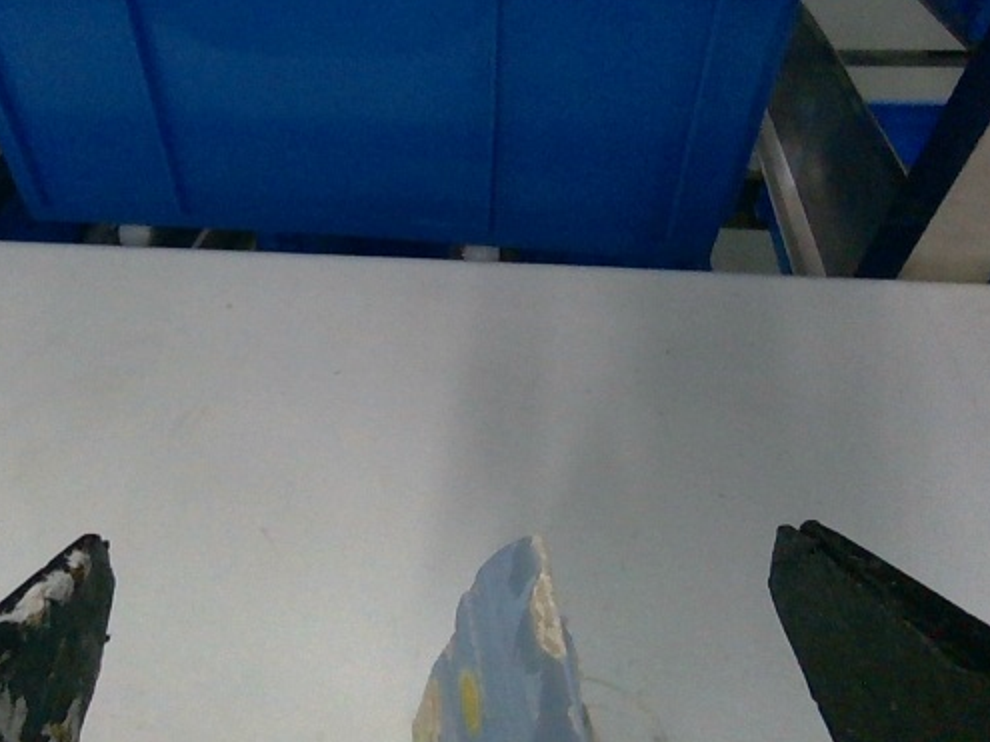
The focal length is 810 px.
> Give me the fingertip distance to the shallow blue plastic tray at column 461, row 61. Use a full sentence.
The distance from the fingertips to the shallow blue plastic tray at column 461, row 61 is 0.327m.
